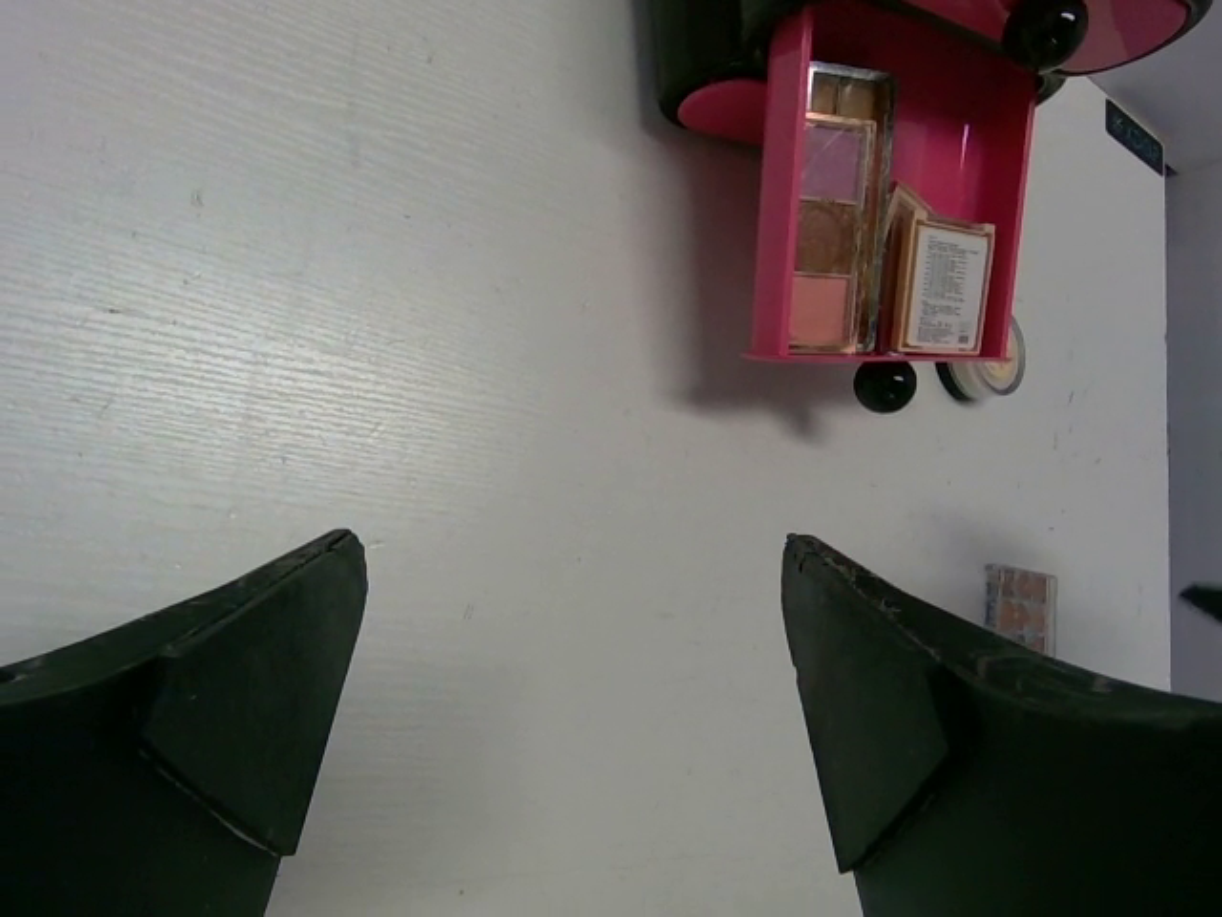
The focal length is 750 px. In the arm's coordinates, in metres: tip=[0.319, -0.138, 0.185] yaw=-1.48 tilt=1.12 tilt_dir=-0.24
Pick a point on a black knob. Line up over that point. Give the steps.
Black knob: at (1041, 42)
Spot straight below the gripper: (342, 559)
Gap right in the picture: about 0.222 m
Gap up in the picture: about 0.207 m
Picture right, in the arm's axes = (cos(yaw), sin(yaw)) = (cos(-1.48), sin(-1.48)) = (0.091, -0.996)
Picture up, in the arm's axes = (-sin(yaw), cos(yaw)) = (0.996, 0.091)
Move = gap right * picture right + gap up * picture up = 0.222 * (0.091, -0.996) + 0.207 * (0.996, 0.091) = (0.226, -0.202) m
New position = tip + move = (0.319, -0.138) + (0.226, -0.202) = (0.545, -0.340) m
Distance to move = sqrt(0.226^2 + (-0.202)^2) = 0.303 m
Lined up to begin with (within 0.02 m)? 0.303 >= 0.02, so no
